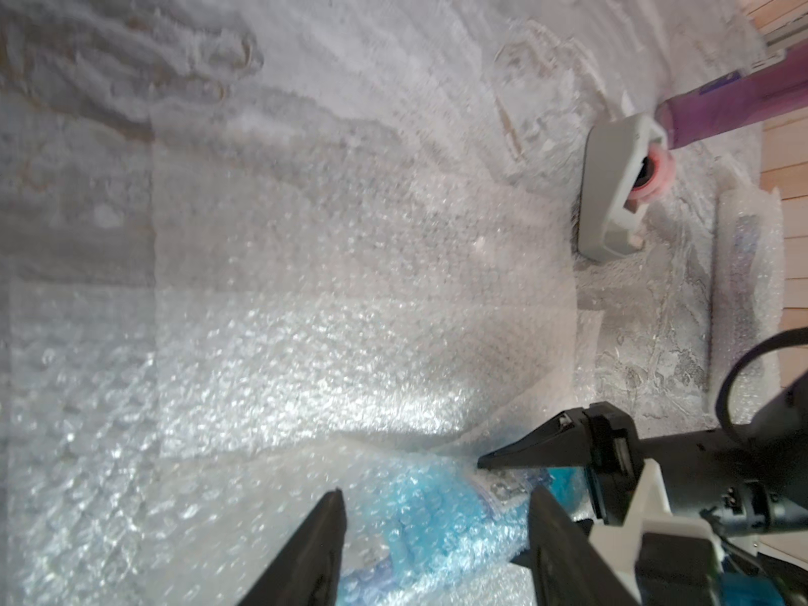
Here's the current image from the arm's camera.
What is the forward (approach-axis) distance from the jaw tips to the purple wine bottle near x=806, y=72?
Still 280 millimetres.
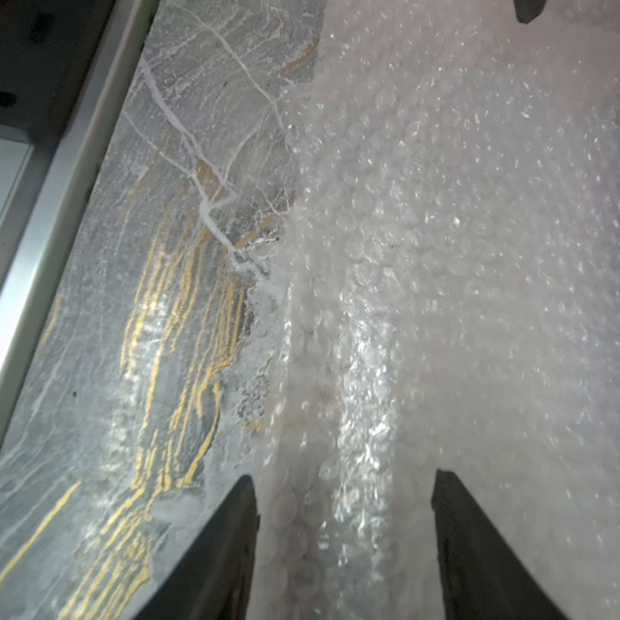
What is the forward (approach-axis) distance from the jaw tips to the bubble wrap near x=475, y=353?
Still 59 millimetres.
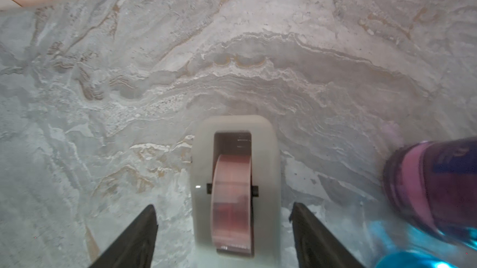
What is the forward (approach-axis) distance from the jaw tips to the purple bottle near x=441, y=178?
Still 8 millimetres.
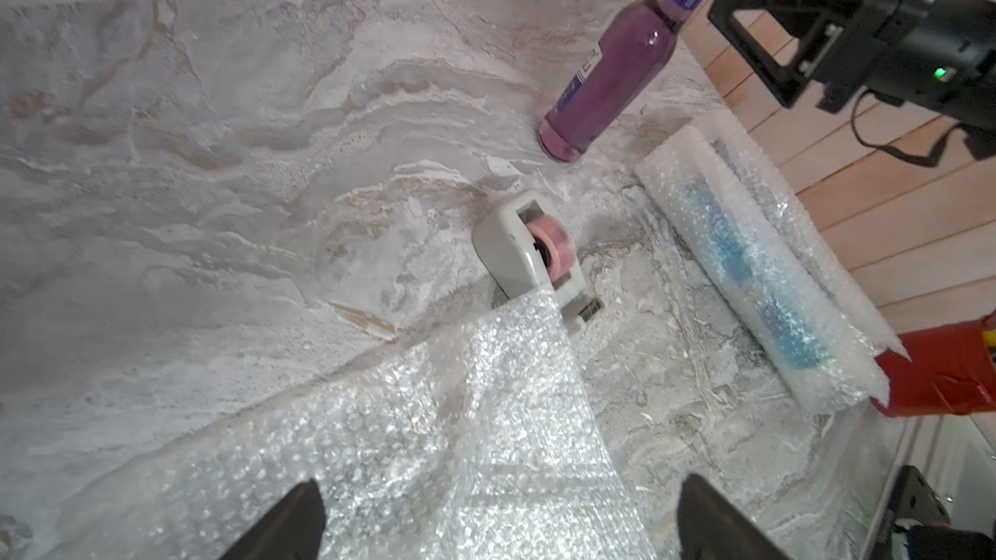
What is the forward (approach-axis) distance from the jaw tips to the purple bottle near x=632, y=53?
Still 281 millimetres.
